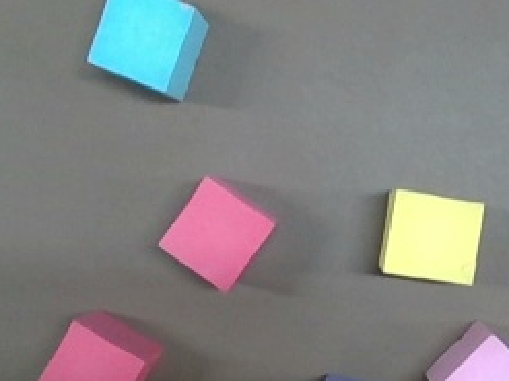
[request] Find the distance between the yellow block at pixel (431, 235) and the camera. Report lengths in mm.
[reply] That's 552 mm.
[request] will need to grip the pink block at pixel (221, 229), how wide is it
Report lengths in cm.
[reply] Something like 5.8 cm.
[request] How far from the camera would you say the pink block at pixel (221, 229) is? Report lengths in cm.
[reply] Close to 55.3 cm.
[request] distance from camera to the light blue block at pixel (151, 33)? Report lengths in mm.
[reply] Approximately 538 mm.
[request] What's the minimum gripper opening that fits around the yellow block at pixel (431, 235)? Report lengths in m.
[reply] I'd say 0.064 m.
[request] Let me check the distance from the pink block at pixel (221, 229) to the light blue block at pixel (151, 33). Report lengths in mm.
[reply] My estimate is 140 mm.
